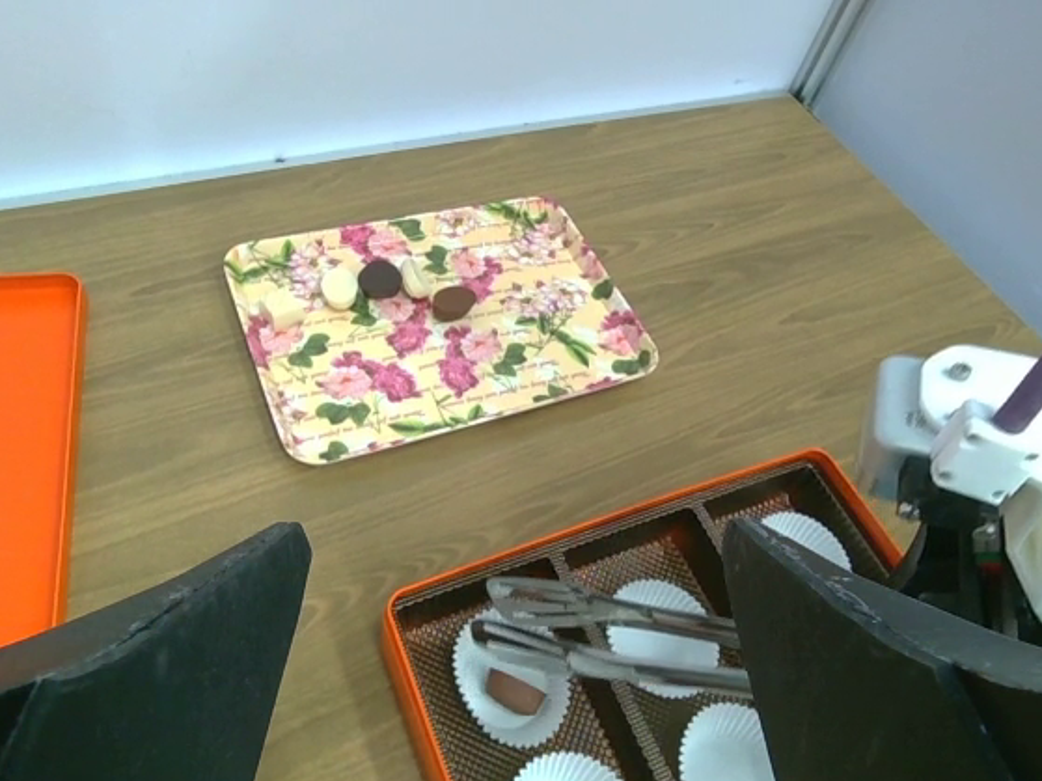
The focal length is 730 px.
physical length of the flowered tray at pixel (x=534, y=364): 11.7 in.
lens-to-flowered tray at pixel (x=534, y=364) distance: 22.1 in.
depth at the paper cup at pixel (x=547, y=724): 15.7 in.
